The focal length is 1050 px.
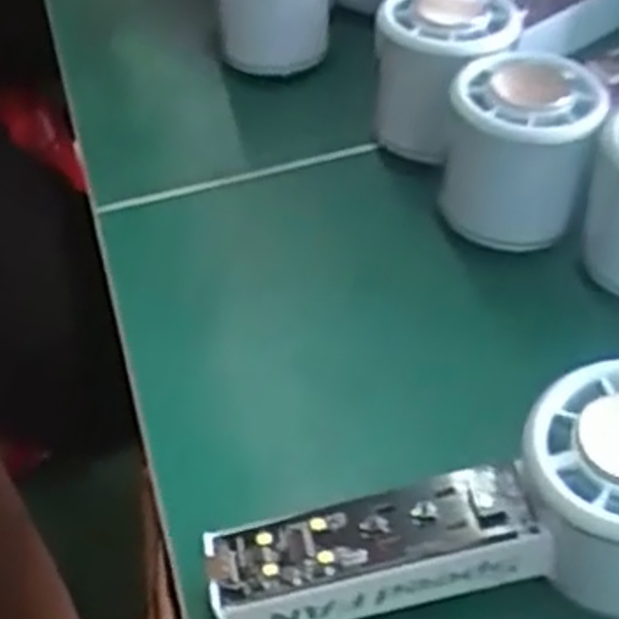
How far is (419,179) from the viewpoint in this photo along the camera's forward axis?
1.470ft

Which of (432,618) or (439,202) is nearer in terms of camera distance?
(432,618)

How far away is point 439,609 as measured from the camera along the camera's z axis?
31.5 cm

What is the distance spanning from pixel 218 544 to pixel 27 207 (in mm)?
447

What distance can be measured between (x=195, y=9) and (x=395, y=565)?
32.8cm

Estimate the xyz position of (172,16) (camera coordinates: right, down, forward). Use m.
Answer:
(-0.070, -0.149, 0.535)

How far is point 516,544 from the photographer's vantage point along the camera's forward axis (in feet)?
0.975

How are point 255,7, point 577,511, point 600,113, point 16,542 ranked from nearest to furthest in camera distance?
point 577,511 → point 600,113 → point 255,7 → point 16,542

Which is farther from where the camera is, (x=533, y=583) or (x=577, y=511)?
(x=533, y=583)

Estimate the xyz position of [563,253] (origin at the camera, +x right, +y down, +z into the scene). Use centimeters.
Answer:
(9.7, -2.1, 40.4)

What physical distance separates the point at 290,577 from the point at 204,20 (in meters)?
0.320

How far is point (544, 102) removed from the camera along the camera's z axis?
387 mm

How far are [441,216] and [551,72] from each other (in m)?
0.070

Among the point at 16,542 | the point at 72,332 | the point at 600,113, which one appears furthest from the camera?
the point at 16,542

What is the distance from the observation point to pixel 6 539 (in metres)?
0.750

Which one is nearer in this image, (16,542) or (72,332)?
(72,332)

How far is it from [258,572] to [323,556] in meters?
0.019

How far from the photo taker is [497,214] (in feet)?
1.322

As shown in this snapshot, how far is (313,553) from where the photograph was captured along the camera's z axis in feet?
0.986

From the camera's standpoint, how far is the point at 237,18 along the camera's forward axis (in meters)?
0.514

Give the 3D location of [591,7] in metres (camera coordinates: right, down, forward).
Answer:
(0.128, -0.137, 0.484)

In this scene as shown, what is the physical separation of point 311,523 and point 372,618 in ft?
0.119

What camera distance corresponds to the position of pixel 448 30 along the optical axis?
417 millimetres
